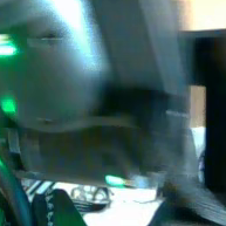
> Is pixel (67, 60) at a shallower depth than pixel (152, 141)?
Yes.
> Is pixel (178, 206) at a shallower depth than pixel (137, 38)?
No.
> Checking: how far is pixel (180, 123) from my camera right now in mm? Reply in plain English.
It's roughly 127 mm from the lens.
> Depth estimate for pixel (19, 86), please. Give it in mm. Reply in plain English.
It's about 113 mm away.
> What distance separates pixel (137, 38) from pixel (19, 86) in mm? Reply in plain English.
Best guess: 38 mm.
